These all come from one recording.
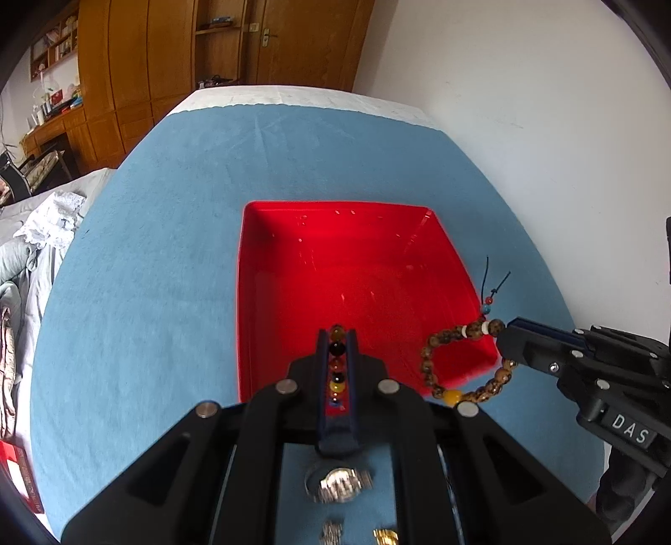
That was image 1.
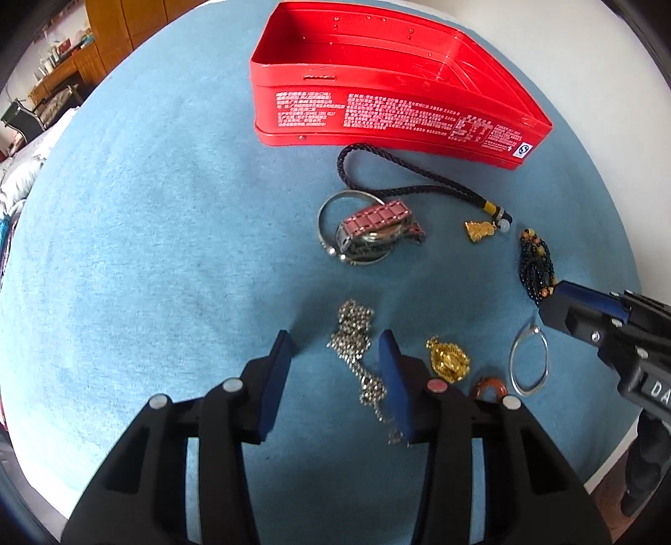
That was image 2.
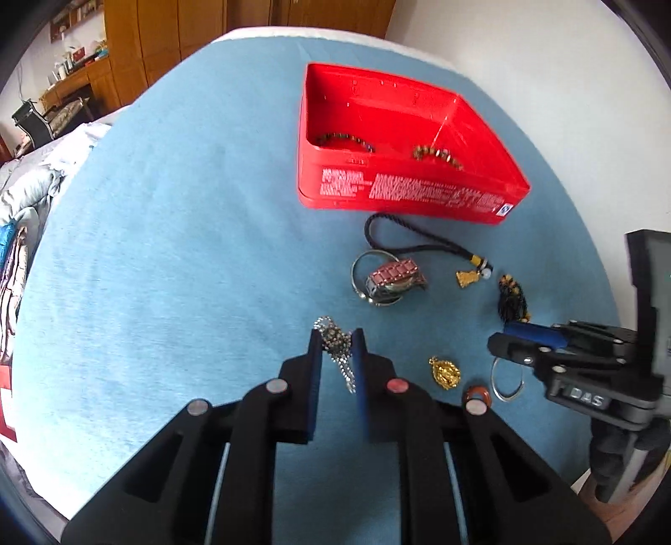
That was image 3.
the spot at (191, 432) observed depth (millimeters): 52
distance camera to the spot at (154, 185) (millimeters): 213
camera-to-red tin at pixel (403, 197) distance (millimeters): 222
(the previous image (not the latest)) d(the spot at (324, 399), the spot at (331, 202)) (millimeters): 112
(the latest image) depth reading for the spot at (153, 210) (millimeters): 199
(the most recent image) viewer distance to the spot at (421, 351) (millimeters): 184
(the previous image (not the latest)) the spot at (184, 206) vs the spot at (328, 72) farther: spot at (184, 206)
